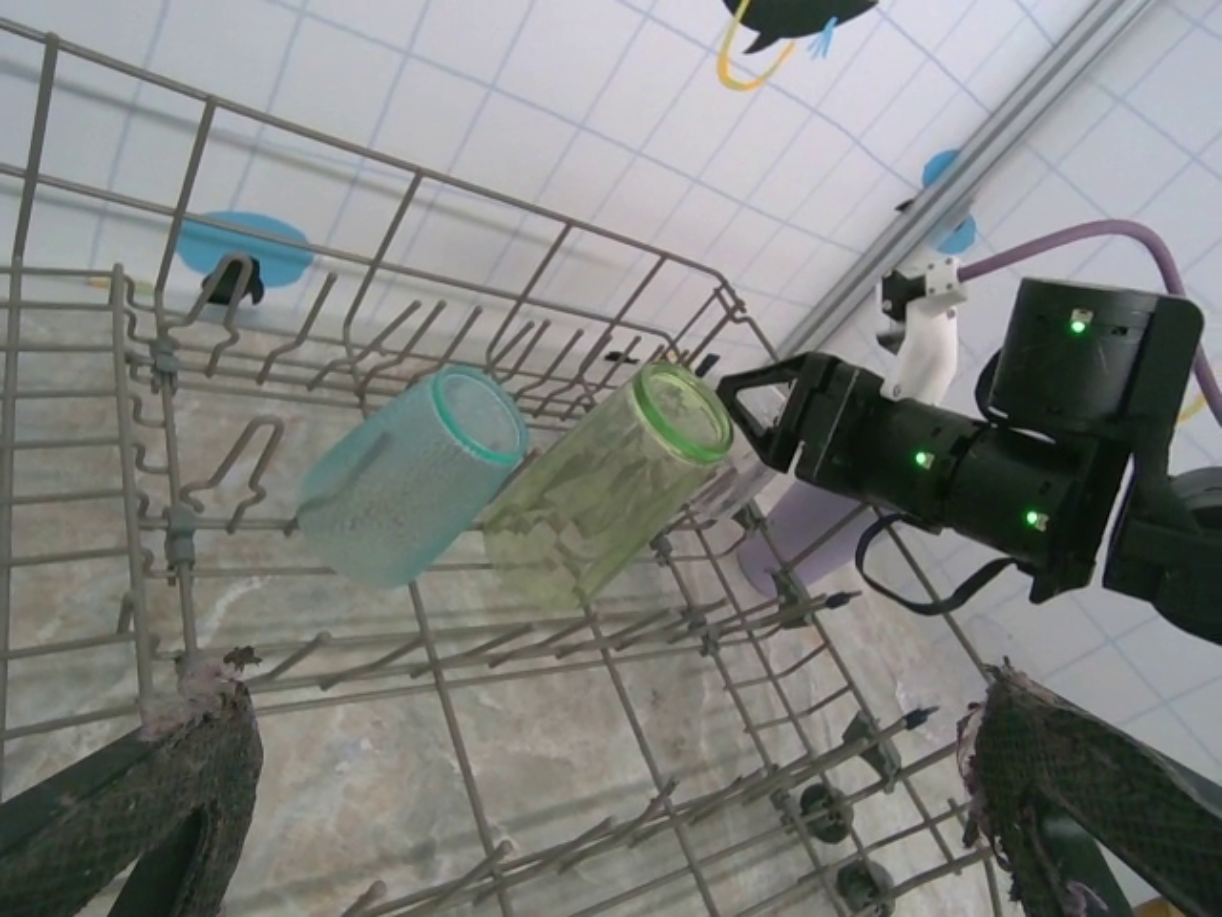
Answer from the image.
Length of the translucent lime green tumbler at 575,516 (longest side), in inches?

Somewhere around 6.1 inches.

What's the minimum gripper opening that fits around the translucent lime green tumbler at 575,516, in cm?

Approximately 6.9 centimeters.

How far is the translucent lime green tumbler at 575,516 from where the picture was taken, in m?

Approximately 0.391 meters.

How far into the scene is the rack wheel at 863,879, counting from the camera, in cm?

Depth: 45.9 centimeters.

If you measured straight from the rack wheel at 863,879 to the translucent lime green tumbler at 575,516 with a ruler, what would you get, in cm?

Estimated: 29.6 centimeters.

